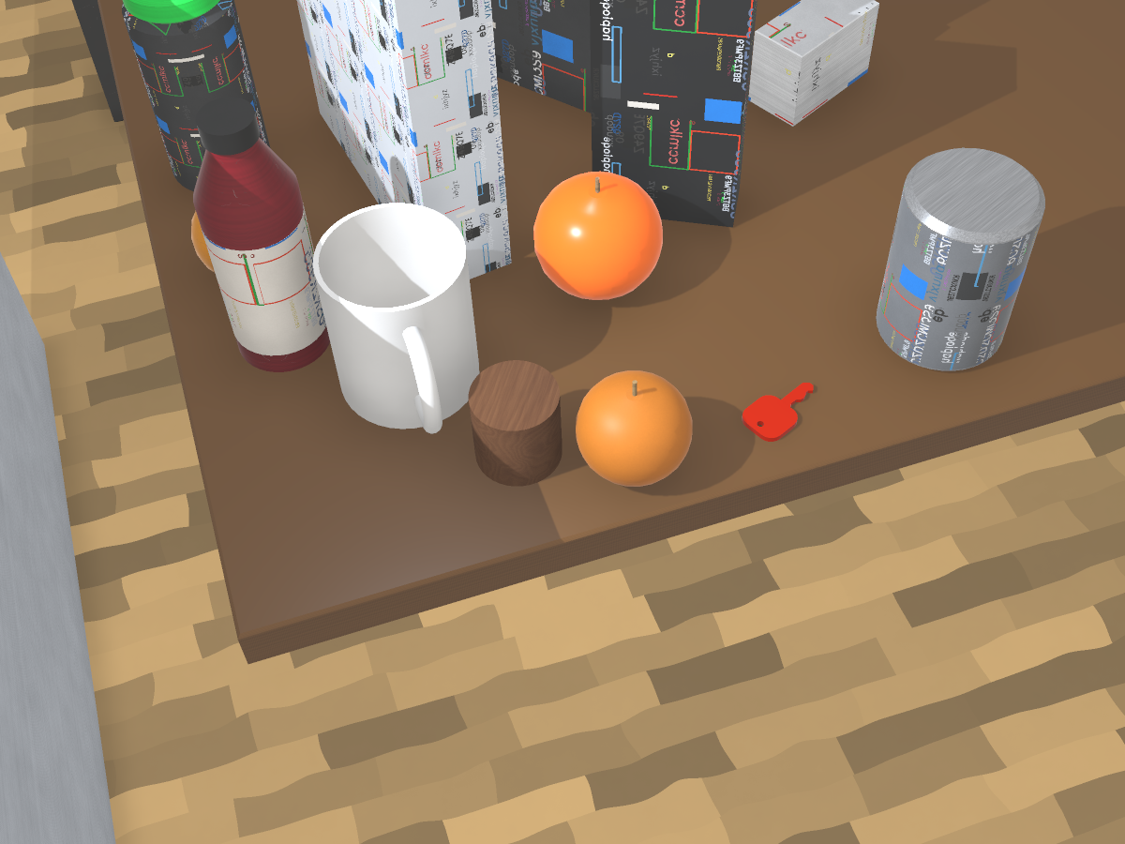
Camera distance of the box at pixel <811, 55> (mm)? Just the number.
Answer: 917
Are the camera and the mug at pixel <401, 338> less than 1000 millimeters apart?
Answer: yep
Ranking the point at <169, 386> and the key at pixel <774, 414> by distance from the camera, which comes out farther?
Answer: point at <169, 386>
In three-dimensional space, how far apart are the mug at pixel <401, 338> and the key at pixel <774, 414> (mm)? Just the number.
Answer: 215
Need depth of the cylinder at pixel <516, 422> from the camera. Report lengths in mm. Just the number.
Answer: 741
Estimate the distance between the camera and the point at <394, 734>. Report lengths in mm. Just the number.
Answer: 1663
